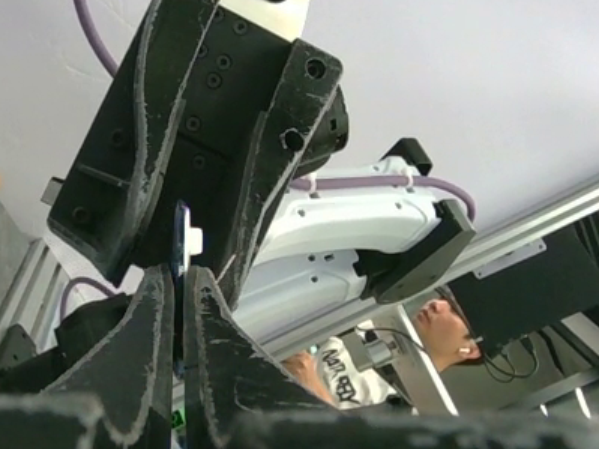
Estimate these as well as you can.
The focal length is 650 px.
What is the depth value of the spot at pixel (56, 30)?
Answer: About 71.4 centimetres
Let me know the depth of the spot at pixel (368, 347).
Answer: About 119.9 centimetres
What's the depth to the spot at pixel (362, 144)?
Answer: About 81.3 centimetres
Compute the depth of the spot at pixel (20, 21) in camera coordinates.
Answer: About 70.2 centimetres
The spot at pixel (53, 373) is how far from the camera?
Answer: About 52.5 centimetres
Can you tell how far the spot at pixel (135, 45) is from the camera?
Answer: About 21.4 centimetres
